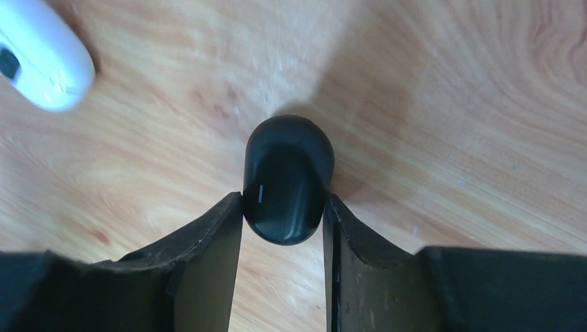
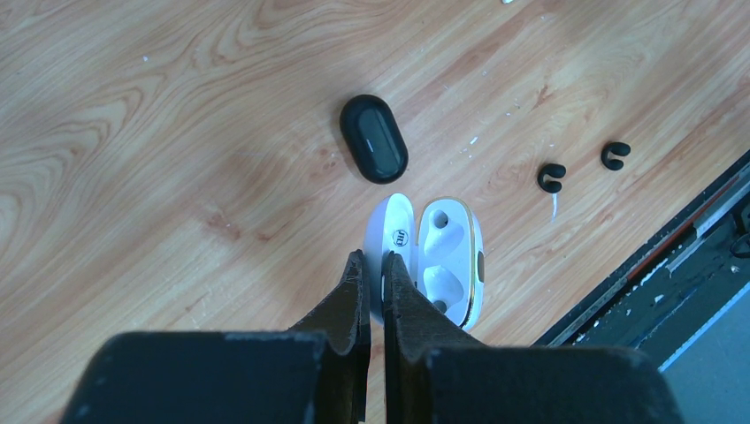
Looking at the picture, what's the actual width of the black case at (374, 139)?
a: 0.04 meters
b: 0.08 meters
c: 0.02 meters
a
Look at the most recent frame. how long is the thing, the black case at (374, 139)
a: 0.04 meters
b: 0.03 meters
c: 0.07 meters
c
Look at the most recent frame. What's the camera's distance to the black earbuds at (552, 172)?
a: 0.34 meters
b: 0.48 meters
a
